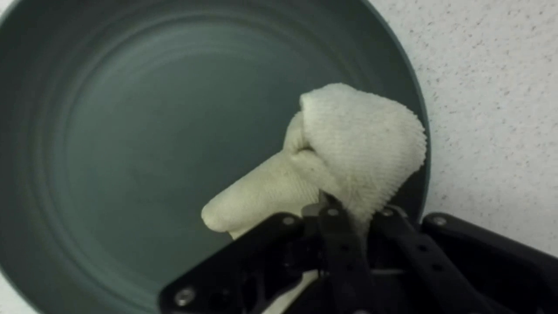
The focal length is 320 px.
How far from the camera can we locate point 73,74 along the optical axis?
0.184 metres

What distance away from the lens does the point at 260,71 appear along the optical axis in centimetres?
19.8

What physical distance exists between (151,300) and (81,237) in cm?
6.5

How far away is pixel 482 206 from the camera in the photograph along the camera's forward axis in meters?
0.236

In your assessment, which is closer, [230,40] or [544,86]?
[230,40]

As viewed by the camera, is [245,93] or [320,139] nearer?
[320,139]

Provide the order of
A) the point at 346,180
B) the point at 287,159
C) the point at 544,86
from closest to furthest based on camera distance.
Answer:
the point at 346,180 → the point at 287,159 → the point at 544,86

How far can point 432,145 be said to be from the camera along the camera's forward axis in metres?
0.221

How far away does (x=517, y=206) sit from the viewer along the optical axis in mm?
238

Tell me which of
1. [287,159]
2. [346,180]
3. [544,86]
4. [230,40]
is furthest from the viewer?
[544,86]

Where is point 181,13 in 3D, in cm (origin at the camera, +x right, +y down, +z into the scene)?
(-5.6, -8.2, 18.3)

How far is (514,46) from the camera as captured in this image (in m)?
0.208

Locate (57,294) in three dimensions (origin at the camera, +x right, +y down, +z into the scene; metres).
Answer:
(-0.142, 0.087, 0.204)

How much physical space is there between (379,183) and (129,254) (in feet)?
0.583

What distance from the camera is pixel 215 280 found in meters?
0.090

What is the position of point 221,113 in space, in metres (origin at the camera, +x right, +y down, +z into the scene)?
(-0.037, -0.028, 0.203)

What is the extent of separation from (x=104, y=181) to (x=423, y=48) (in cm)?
22.1

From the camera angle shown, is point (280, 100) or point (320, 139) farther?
point (280, 100)

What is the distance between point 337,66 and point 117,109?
137 millimetres

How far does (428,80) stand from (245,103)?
12.0 centimetres

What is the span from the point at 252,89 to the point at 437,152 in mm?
135

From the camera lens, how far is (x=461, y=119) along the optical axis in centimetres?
21.8

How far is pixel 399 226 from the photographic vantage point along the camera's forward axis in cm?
11.6
